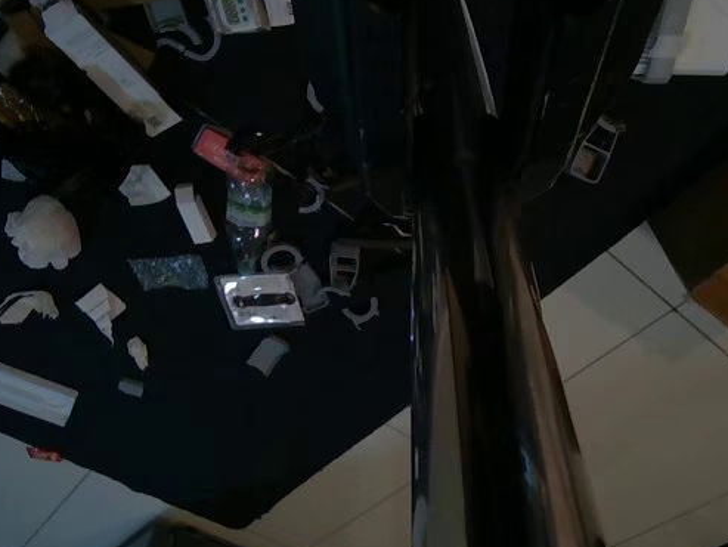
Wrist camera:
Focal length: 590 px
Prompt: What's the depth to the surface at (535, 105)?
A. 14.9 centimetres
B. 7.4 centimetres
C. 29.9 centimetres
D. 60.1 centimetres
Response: B

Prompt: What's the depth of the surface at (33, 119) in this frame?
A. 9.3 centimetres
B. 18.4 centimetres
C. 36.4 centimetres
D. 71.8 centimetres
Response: D

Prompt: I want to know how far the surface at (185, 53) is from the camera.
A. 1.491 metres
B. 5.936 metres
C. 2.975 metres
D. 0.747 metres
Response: D

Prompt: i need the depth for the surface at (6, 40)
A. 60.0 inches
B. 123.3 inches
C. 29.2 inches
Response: C

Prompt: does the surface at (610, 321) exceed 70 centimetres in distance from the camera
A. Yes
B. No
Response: A

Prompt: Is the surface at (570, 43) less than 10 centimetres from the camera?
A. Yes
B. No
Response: A

